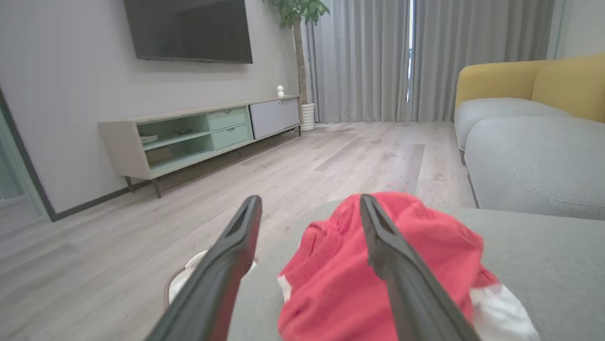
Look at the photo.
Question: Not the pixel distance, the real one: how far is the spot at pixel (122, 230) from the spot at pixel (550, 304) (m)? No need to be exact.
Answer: About 1.6 metres.

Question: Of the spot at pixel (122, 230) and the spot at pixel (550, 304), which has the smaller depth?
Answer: The spot at pixel (550, 304).

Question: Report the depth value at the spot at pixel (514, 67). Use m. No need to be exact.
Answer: About 2.1 metres.

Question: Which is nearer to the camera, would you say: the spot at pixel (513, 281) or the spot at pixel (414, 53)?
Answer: The spot at pixel (513, 281).

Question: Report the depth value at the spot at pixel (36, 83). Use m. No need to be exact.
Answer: About 1.3 metres.

